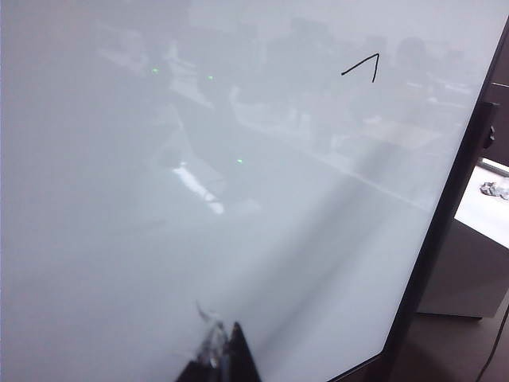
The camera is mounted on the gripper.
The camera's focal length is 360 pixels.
> Operator question: how far should I jog the arm left/right and up/down to center on the thin black two-stroke angle @ [362, 67]? Measure in millimetres.
109 right / 12 up
> Quick one: depth of the board @ [120, 200]? Measure in millimetres. Number only.
274
> Say whether the board @ [120, 200] is left of the gripper. Write 1 for yes and 0 for no.
1
> From the fingertips, how far forward (along the gripper axis) is the thin black two-stroke angle @ [362, 67]? Measure in millimetres. Number only.
319
